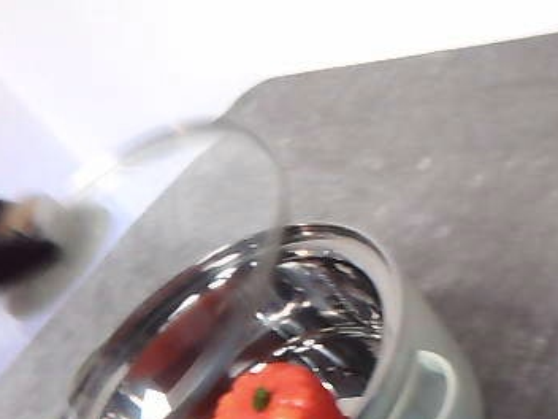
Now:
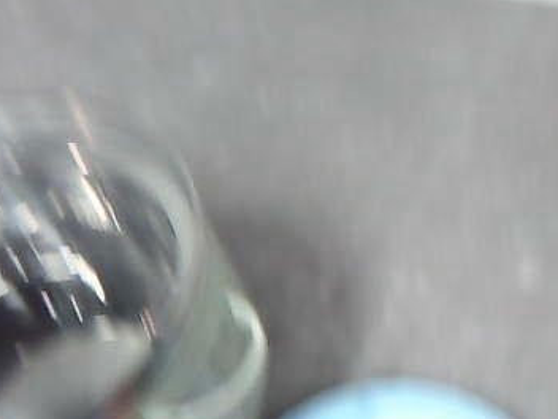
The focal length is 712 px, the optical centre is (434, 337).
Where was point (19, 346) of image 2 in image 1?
hidden
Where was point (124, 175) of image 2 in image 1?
[340, 258]
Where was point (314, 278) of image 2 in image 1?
[530, 329]
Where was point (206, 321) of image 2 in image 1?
[406, 376]
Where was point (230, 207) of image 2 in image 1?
[452, 275]
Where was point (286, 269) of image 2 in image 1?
[503, 324]
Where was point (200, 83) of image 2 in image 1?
[423, 171]
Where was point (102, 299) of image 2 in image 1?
[343, 372]
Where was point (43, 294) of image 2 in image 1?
hidden
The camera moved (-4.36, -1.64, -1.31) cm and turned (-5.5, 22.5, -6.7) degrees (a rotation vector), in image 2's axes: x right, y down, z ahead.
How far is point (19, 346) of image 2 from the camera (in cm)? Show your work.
In image 1: hidden, so can't triangulate
Depth ~ 46.0 cm
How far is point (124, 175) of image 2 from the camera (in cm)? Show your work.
In image 1: (340, 258)
Lens distortion: small
With the camera's turn undone = (340, 258) rotated by (5.5, -22.5, 6.7) degrees = (35, 140)
Parallax in x = 35 - 124 = -89 px
Pixels from centre = 35 - 434 = -399 px
Depth = (focal length * move right - pixels from centre * move ahead) / parallax = (712 * (-4.36) - (-399) * (-1.31)) / (-89) = (-3104.32 - 522.69) / (-89) = -3627.01 / (-89) = 40.8 cm
